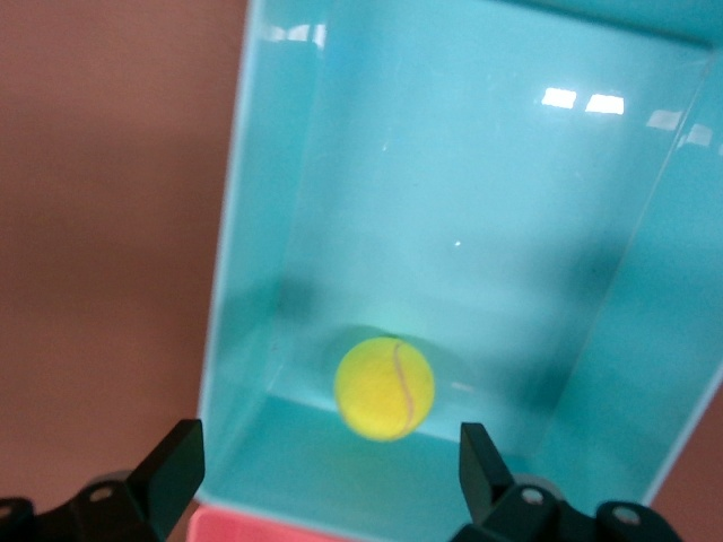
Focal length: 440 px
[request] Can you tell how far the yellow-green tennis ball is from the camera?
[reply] Around 27.0 cm.
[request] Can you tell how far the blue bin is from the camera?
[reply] Around 27.6 cm.
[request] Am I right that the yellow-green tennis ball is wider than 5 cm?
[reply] Yes.
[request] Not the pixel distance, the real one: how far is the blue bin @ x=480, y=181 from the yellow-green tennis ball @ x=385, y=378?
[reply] They're about 13.8 cm apart.
